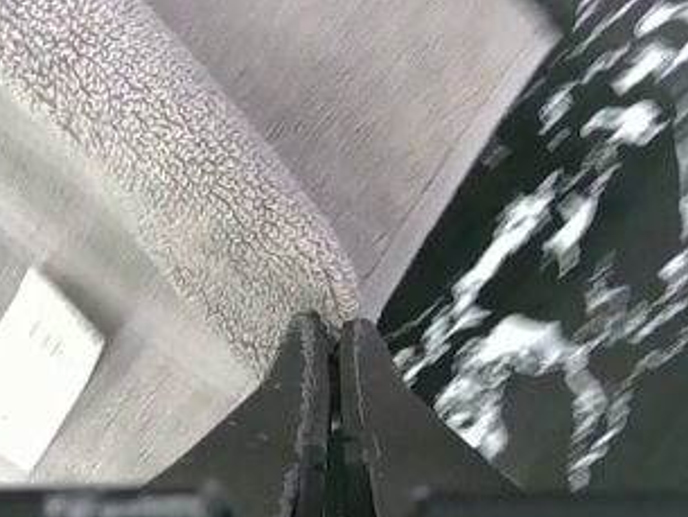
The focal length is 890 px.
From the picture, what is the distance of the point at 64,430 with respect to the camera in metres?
0.26

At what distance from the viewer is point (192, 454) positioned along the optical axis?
0.09 meters

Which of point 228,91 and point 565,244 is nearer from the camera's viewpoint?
point 228,91

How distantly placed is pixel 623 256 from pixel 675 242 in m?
0.02

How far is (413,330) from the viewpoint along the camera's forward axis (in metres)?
0.27

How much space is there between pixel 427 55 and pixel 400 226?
0.05 meters

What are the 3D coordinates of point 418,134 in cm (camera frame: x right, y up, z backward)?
(2.3, 3.8, -26.6)

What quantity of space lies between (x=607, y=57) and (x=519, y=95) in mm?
32

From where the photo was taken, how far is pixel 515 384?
0.28 metres

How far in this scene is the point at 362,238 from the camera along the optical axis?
263mm

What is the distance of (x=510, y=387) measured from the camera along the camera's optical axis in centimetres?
27.7

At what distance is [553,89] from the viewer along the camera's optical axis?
277 mm

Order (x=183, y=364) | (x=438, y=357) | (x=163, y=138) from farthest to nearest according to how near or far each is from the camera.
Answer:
(x=438, y=357) → (x=183, y=364) → (x=163, y=138)

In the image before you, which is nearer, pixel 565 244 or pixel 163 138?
pixel 163 138

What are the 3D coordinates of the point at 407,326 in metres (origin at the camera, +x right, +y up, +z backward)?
(0.019, -0.021, -0.272)

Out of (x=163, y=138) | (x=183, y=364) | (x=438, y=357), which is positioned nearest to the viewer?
(x=163, y=138)

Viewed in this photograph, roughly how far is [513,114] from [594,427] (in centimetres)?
10.2

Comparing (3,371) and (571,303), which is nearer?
(3,371)

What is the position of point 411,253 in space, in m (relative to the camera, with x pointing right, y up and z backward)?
(0.021, 0.002, -0.269)

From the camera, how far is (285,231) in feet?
0.49

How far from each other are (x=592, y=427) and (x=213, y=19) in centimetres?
17.2

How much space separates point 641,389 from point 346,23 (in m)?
0.15

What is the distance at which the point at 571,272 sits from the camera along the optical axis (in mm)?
278
